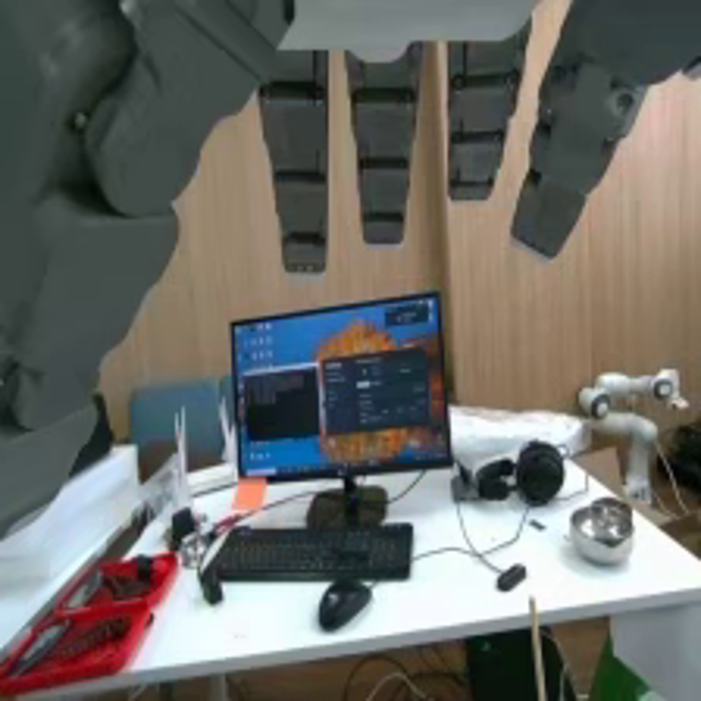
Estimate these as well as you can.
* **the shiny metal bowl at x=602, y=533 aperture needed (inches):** 4.5
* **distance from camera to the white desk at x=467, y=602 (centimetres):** 75.7
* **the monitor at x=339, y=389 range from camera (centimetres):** 108.8
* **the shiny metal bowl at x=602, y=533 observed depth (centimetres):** 80.1
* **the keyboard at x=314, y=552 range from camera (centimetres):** 93.0
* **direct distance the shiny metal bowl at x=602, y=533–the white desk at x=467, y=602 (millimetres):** 280
